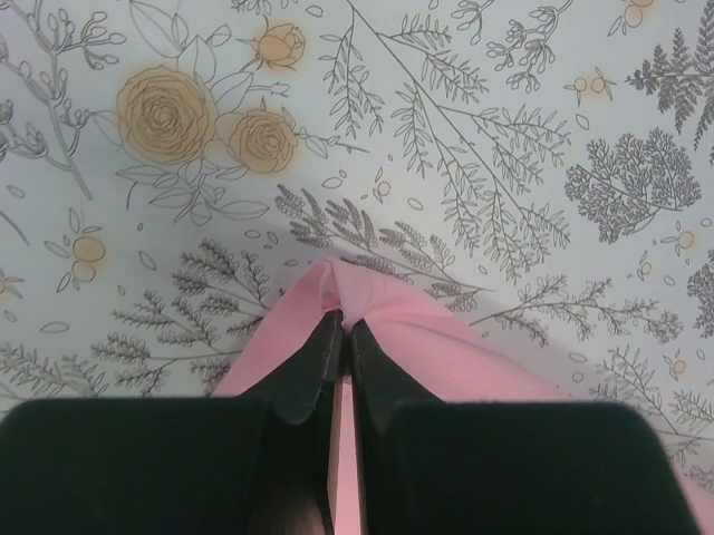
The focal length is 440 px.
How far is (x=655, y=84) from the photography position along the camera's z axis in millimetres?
207

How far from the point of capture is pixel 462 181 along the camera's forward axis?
20.3 cm

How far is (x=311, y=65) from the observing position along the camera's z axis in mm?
184

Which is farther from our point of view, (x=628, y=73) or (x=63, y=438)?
(x=628, y=73)

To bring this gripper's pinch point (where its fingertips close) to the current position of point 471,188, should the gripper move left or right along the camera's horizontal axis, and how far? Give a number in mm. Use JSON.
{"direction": "right", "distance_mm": 59}

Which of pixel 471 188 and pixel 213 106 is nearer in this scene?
pixel 213 106

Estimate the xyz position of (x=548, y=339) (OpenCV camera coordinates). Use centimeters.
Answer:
(10.4, 3.5, 22.6)

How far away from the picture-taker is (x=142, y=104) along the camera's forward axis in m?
0.178

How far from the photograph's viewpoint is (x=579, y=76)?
7.90 inches

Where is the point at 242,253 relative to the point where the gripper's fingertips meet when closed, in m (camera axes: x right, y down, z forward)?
(-0.046, -0.026, 0.046)

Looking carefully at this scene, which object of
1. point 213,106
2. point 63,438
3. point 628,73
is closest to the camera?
point 63,438

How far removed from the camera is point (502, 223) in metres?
0.210

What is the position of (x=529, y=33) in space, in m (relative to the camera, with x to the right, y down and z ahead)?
(0.081, -0.106, 0.194)

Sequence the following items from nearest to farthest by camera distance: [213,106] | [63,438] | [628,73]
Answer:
[63,438], [213,106], [628,73]

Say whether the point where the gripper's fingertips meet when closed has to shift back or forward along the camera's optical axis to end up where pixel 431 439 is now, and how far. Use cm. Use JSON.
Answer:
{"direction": "back", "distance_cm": 11.7}

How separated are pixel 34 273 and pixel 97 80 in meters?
0.085

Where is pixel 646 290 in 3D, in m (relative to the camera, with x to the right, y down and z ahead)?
(0.158, 0.010, 0.229)

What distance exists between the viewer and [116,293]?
191 millimetres

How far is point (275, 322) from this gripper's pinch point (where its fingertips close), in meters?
0.056

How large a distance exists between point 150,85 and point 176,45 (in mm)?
19

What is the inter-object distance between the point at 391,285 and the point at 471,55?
0.108 meters

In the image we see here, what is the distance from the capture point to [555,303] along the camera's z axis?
0.730 feet

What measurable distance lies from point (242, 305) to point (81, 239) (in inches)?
2.88

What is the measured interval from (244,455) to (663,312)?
10.56 inches

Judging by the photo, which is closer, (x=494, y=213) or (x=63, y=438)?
(x=63, y=438)

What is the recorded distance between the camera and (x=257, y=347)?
19.6cm

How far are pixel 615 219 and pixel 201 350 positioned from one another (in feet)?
0.696
